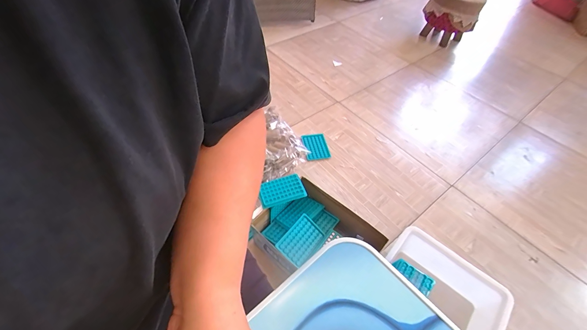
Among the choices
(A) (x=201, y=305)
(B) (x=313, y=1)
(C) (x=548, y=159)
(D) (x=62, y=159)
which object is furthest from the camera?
(B) (x=313, y=1)

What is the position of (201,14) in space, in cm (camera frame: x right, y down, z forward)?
(-6.0, -9.8, 17.8)

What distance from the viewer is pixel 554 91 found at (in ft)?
4.957

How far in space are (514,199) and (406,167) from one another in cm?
39.6

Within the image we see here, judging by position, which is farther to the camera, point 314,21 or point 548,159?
point 314,21

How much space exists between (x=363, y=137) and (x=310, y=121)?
23.8cm

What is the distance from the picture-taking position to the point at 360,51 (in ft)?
5.239

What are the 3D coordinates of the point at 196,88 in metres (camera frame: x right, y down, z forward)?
(-0.069, -0.055, 0.195)

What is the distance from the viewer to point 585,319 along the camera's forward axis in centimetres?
78.1

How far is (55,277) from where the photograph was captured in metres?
0.153

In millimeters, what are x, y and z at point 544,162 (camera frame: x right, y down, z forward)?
(1055, -12, 1151)

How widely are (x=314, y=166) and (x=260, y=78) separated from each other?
2.560 ft

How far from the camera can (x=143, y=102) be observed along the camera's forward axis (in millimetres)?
165

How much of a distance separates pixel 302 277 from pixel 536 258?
3.240 ft

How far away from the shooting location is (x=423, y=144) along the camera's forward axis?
3.814 feet

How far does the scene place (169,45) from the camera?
0.165 m

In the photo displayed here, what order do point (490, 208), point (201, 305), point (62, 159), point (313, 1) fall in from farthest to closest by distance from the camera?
1. point (313, 1)
2. point (490, 208)
3. point (201, 305)
4. point (62, 159)

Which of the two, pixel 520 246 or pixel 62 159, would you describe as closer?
pixel 62 159

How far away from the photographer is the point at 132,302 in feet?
0.688

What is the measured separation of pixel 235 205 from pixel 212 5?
154mm

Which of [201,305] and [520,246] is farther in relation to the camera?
[520,246]

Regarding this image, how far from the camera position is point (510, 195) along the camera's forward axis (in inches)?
40.50
